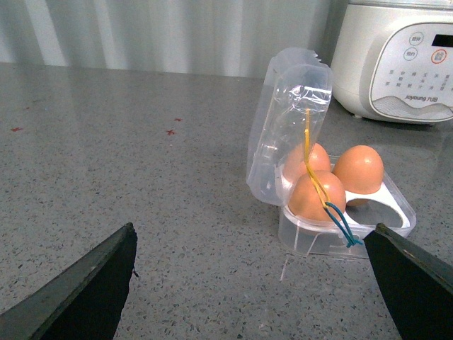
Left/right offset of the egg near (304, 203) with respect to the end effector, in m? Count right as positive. 0.05
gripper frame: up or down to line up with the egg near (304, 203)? down
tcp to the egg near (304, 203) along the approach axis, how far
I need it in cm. 9
